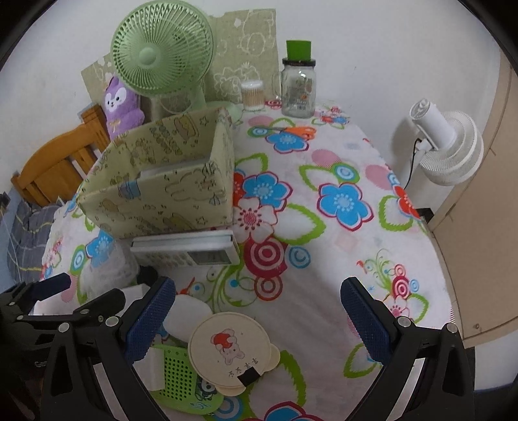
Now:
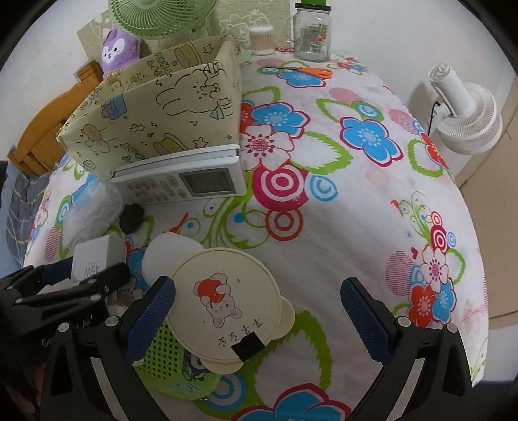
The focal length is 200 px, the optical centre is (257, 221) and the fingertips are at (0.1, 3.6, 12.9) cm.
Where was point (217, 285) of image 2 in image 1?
[227, 337]
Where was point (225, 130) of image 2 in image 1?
[221, 212]
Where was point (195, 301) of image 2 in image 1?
[212, 348]
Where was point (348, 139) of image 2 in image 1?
[323, 208]
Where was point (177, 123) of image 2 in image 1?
[182, 206]
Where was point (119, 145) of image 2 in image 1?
[133, 217]
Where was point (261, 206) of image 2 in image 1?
[251, 274]
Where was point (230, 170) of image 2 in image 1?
[226, 251]
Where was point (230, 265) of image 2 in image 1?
[236, 323]
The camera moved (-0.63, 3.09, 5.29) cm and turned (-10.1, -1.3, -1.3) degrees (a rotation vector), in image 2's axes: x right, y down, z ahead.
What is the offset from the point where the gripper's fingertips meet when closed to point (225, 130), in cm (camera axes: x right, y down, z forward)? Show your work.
Same point in image 1: (221, 212)
Lens distortion: too large to triangulate
Depth by eye ≈ 16.1 cm
Right of the camera ≈ -2.8 cm
Down from the camera ≈ -8.0 cm
Offset = (right, down, depth) - fingertips = (-2.8, -8.0, 16.1) - (0.1, 3.6, 12.9) = (-2.9, -11.6, 3.2) cm
Between the fingers? no
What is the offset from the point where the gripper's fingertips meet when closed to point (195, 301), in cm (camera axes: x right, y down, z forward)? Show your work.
Same point in image 1: (212, 348)
Lens distortion: too large to triangulate
Depth by eye ≈ 10.9 cm
Right of the camera ≈ -3.7 cm
Down from the camera ≈ 4.8 cm
Offset = (right, down, depth) - fingertips = (-3.7, 4.8, 10.9) - (0.1, 3.6, 12.9) = (-3.8, 1.2, -2.0) cm
Between the fingers? maybe
